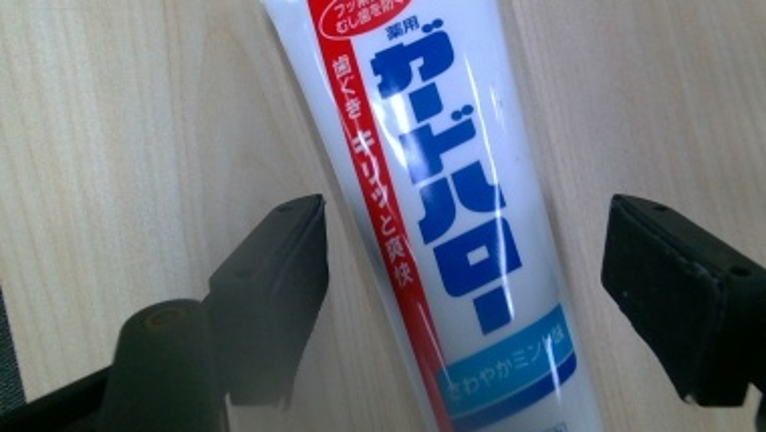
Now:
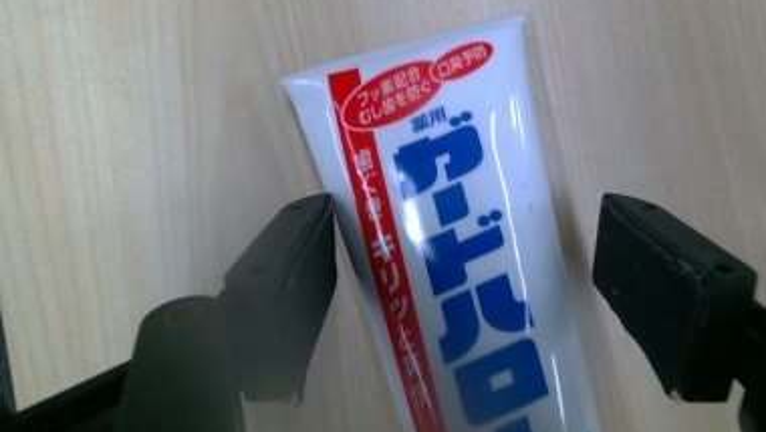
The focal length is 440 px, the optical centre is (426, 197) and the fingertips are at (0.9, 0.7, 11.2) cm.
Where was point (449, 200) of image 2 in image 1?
[424, 98]
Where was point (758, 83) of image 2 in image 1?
[709, 1]
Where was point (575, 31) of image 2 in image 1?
out of view
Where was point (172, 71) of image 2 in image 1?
out of view
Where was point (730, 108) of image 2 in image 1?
[684, 24]
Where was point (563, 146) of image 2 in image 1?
[531, 63]
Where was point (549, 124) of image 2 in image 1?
[517, 42]
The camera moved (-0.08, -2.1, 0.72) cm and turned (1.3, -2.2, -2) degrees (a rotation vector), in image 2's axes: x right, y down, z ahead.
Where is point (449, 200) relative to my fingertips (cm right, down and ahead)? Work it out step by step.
Match in image 1: (424, 98)
Lens distortion: small
Without the rotation = (424, 98) rotated by (-1.3, 2.2, 2) degrees = (444, 109)
Shift in y = 109 − 200 = -91 px
Pixels from centre = 109 − 197 = -88 px
Depth = (focal length × move down − pixels from centre × move ahead) ÷ shift = (440 × (-2.1) − (-88) × 0.72) ÷ (-91) = (-924 − (-63.36)) ÷ (-91) = -860.64 ÷ (-91) = 9.5 cm
Right of the camera = (x − centre x) × depth ÷ focal length = (449 − 426) × 9.5 ÷ 440 = 0.5 cm
Down from the camera = (y − centre y) × depth ÷ focal length = (200 − 197) × 9.5 ÷ 440 = 0.1 cm
From the fingertips = (right, down, depth) − fingertips = (0.5, 0.1, 9.5) − (0.9, 0.7, 11.2) = (-0.4, -0.6, -1.7) cm
Between the fingers? maybe
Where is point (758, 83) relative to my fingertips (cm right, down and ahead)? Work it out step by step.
Match in image 1: (709, 1)
Lens distortion: small
Without the rotation = (709, 1) rotated by (-1.3, 2.2, 2) degrees = (737, 18)
Shift in y = 18 − 83 = -65 px
Pixels from centre = 18 − 197 = -179 px
Depth = (focal length × move down − pixels from centre × move ahead) ÷ shift = (440 × (-2.1) − (-179) × 0.72) ÷ (-65) = (-924 − (-128.88)) ÷ (-65) = -795.12 ÷ (-65) = 12.2 cm
Right of the camera = (x − centre x) × depth ÷ focal length = (758 − 426) × 12.2 ÷ 440 = 9.2 cm
Down from the camera = (y − centre y) × depth ÷ focal length = (83 − 197) × 12.2 ÷ 440 = -3.2 cm
From the fingertips = (right, down, depth) − fingertips = (9.2, -3.2, 12.2) − (0.9, 0.7, 11.2) = (8.3, -3.9, 1.0) cm
Between the fingers? no
